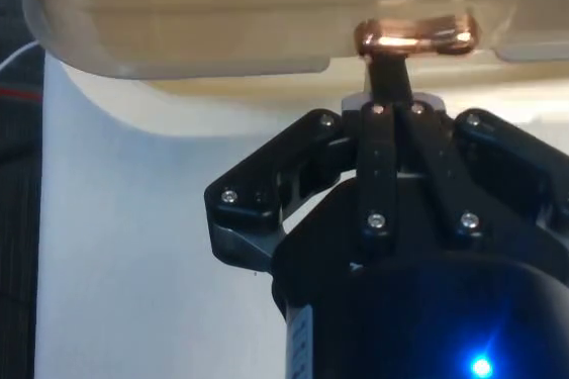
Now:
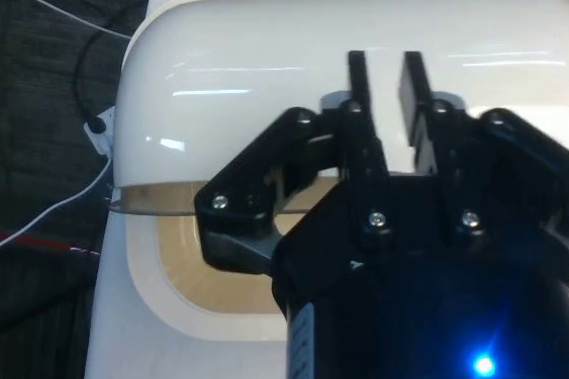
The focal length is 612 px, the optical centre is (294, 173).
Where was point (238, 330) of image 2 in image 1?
[211, 134]
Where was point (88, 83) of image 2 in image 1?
out of view
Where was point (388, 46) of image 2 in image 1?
out of view
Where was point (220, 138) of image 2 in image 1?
out of view
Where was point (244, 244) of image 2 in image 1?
moved
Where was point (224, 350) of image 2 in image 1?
[206, 179]
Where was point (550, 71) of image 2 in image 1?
out of view
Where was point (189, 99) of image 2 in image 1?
out of view
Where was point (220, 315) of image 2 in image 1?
[187, 114]
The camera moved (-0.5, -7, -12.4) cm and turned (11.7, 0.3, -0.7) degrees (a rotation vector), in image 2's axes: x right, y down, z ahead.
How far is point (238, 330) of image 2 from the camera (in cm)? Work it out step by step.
Same point in image 1: (211, 134)
Lens distortion: small
Without the rotation = (211, 134) rotated by (-11.7, -0.3, 0.7) degrees = (207, 259)
Parallax in y = 259 - 330 = -71 px
Pixels from centre = 259 - 173 = 86 px
Depth = (focal length * move down - pixels from centre * move ahead) / parallax = (612 * (-7) - 86 * (-12.4)) / (-71) = (-4284 - (-1066.4)) / (-71) = -3217.6 / (-71) = 45.3 cm
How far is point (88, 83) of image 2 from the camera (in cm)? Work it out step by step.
Same point in image 1: out of view, so can't triangulate
Estimated depth: about 146.2 cm
